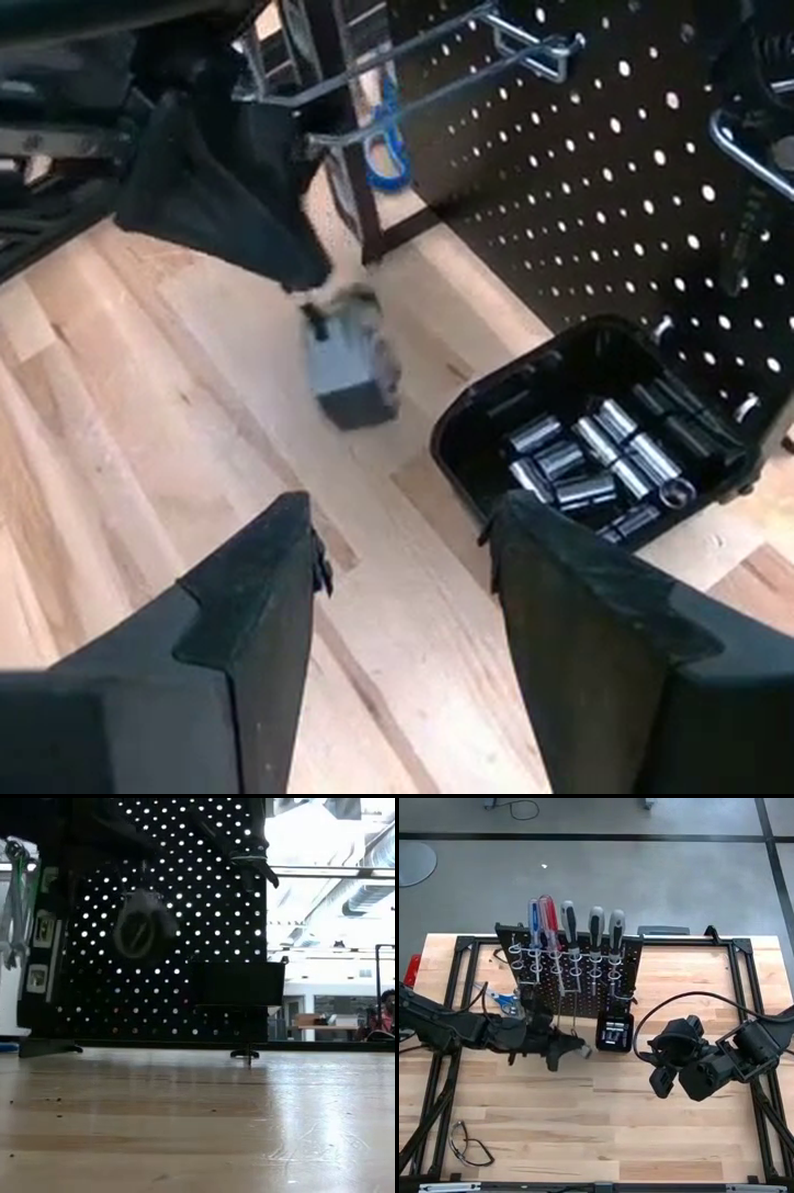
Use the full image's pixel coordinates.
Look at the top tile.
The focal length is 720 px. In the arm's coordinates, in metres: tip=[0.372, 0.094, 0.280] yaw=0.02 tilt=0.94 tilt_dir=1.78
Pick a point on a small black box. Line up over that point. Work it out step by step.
Small black box: at (595, 451)
Going straight down, the gripper lands at: (516, 738)
Gap right in the picture: about 0.055 m
Gap up in the picture: about 0.119 m
Picture right, in the arm's axes = (cos(yaw), sin(yaw)) = (cos(0.02), sin(0.02)) = (1.000, 0.020)
Picture up, in the arm's axes = (-sin(yaw), cos(yaw)) = (-0.020, 1.000)
Move = gap right * picture right + gap up * picture up = 0.055 * (1.000, 0.020) + 0.119 * (-0.020, 1.000) = (0.053, 0.120) m
New position = tip + move = (0.372, 0.094) + (0.053, 0.120) = (0.425, 0.214) m
Distance to move = sqrt(0.053^2 + 0.120^2) = 0.131 m
Already lined up (within 0.02 m)? 0.131 >= 0.02, so no
